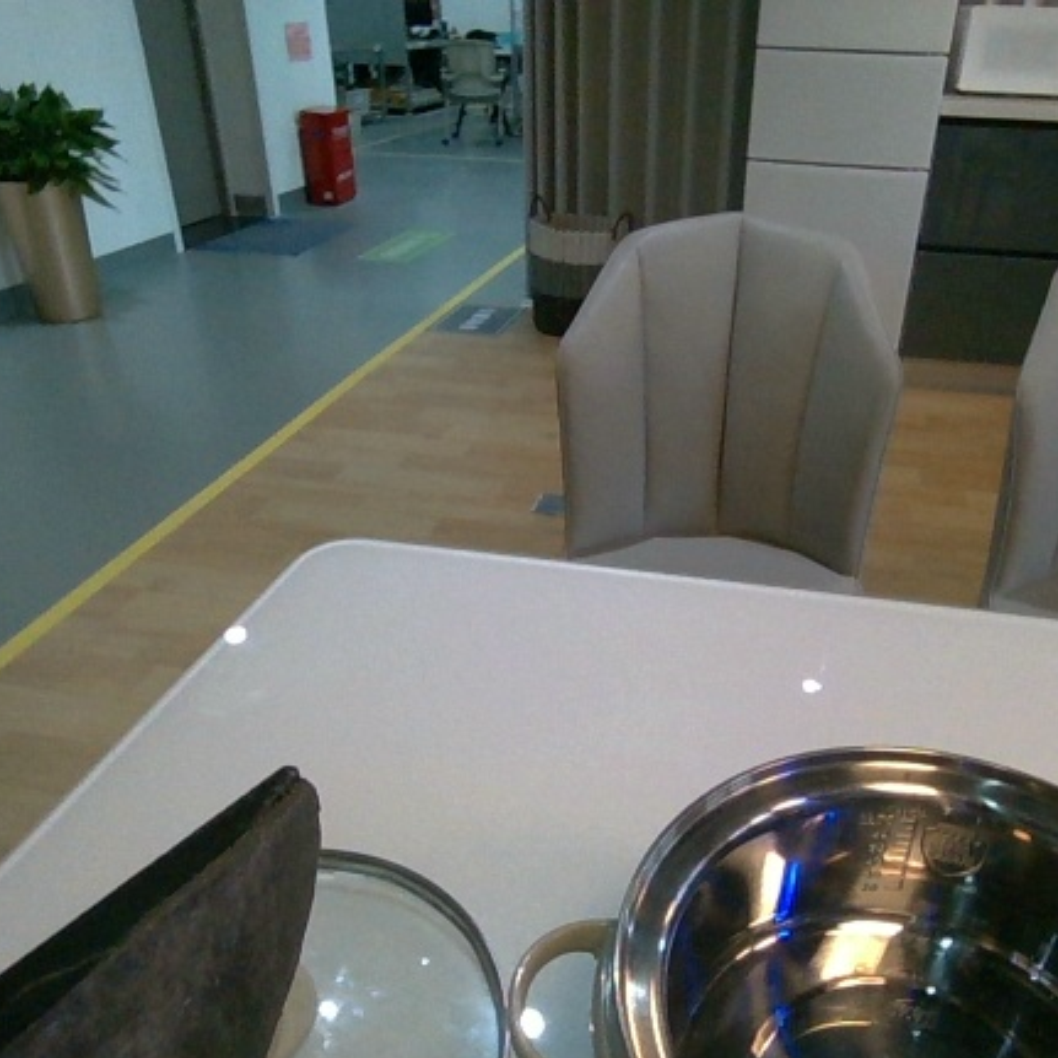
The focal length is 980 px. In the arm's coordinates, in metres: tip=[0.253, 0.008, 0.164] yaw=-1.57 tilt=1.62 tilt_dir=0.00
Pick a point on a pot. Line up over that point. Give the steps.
Pot: pixel (899, 985)
Going straight down, the gripper lands: below the picture
Offset right in the picture ≈ 0.122 m
Offset up in the picture ≈ 0.225 m
Picture right, in the arm's axes = (cos(yaw), sin(yaw)) = (cos(-1.57), sin(-1.57)) = (0.001, -1.000)
Picture up, in the arm's axes = (-sin(yaw), cos(yaw)) = (1.000, 0.001)
Move = offset right · picture right + offset up · picture up = 0.122 · (0.001, -1.000) + 0.225 · (1.000, 0.001) = (0.225, -0.122) m
Target = tip + move = (0.253, 0.008) + (0.225, -0.122) = (0.478, -0.114) m
Length of the move = √(0.225² + (-0.122)²) = 0.256 m
Lined up before moving (within 0.02 m)? 0.256 ≥ 0.02, so no
